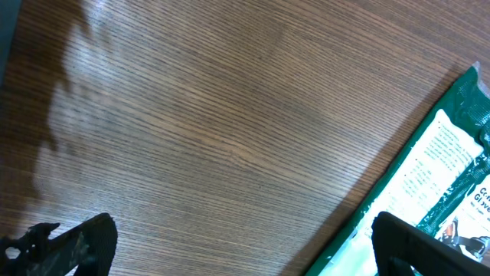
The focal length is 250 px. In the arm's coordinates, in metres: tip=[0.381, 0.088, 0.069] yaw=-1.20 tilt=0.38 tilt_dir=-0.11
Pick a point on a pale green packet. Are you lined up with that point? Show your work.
Pale green packet: pixel (439, 164)
Spot straight below the gripper: (223, 172)
Offset right in the picture ≈ 0.184 m
Offset up in the picture ≈ -0.001 m
Picture right, in the arm's axes = (cos(yaw), sin(yaw)) = (cos(-1.20), sin(-1.20)) = (0.362, -0.932)
Picture up, in the arm's axes = (-sin(yaw), cos(yaw)) = (0.932, 0.362)
Move = offset right × picture right + offset up × picture up = 0.184 × (0.362, -0.932) + (-0.001) × (0.932, 0.362) = (0.066, -0.172) m
Goal = tip + move = (0.381, 0.088) + (0.066, -0.172) = (0.447, -0.084) m
Distance to move = √(0.066² + (-0.172)²) = 0.184 m
Lined up (within 0.02 m)? 0.184 ≥ 0.02, so no
